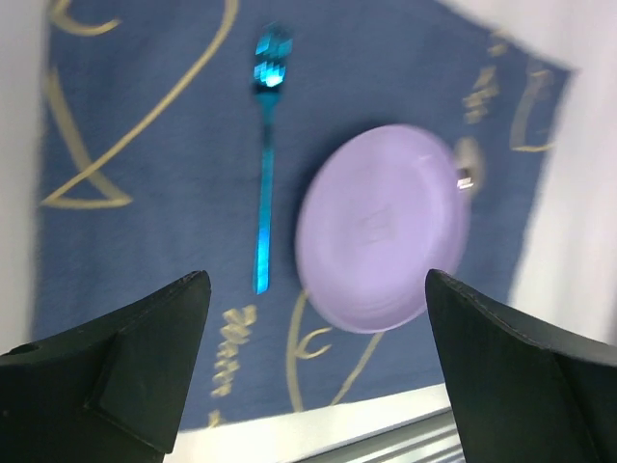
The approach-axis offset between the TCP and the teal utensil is 21.5 centimetres.
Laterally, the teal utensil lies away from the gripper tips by 3.4 centimetres left.
